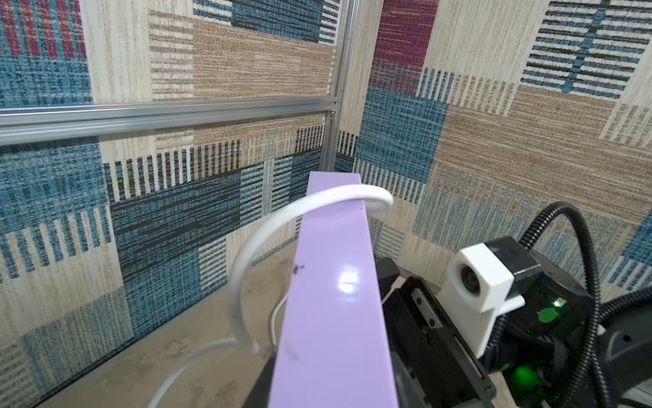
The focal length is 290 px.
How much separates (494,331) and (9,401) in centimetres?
59.4

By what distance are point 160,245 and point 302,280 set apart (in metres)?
0.510

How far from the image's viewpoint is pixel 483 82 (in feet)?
2.015

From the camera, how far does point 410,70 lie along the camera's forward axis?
2.266ft

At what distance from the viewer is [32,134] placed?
306mm

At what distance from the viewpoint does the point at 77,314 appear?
44.2 cm

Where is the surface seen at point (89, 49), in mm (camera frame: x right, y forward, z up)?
(-274, 345, 167)

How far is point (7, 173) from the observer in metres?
0.326

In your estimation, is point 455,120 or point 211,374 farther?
point 455,120

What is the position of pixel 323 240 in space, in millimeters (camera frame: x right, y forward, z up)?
(-1, 126, -15)

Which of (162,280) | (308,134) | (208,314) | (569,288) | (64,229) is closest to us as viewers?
(569,288)

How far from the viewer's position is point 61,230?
39.1 centimetres

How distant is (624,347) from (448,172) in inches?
20.50

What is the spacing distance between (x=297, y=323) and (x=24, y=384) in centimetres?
54.6

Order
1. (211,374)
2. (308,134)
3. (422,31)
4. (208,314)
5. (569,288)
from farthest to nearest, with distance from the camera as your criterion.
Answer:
1. (308,134)
2. (422,31)
3. (208,314)
4. (211,374)
5. (569,288)

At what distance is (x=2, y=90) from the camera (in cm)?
29.9

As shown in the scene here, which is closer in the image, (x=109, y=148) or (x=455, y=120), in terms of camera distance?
(x=109, y=148)

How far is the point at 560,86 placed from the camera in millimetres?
547

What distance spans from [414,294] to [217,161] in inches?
17.93

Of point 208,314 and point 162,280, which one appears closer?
point 162,280

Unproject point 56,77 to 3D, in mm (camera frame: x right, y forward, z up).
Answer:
(-297, 330, 131)

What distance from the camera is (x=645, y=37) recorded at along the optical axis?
0.471 meters

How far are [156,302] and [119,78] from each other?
370 millimetres
